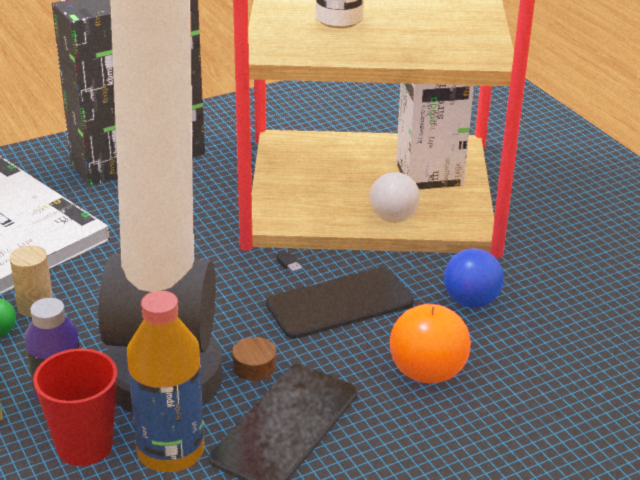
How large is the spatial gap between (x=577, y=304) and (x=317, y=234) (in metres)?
0.298

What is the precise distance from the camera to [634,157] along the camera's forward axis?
5.092 feet

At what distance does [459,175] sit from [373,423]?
1.353 feet

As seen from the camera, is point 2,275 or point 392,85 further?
point 392,85

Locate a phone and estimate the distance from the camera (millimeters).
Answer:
(338, 302), 1279 millimeters

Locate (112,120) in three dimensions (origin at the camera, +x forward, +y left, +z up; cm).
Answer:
(144.4, 24.8, 14.3)

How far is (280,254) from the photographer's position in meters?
1.351

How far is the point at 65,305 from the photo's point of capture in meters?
1.281

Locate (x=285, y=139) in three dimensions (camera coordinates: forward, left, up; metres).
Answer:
(1.542, 0.044, 0.128)

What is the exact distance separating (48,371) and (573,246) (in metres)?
0.625

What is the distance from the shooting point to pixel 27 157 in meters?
1.529

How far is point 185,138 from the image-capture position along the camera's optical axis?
104.5 centimetres

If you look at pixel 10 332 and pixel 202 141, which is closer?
pixel 10 332

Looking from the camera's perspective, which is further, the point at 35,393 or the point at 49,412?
the point at 35,393

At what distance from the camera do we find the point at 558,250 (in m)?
1.378

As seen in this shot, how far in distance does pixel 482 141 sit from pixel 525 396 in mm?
472

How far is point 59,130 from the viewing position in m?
3.211

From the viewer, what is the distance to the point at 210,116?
162.3 centimetres
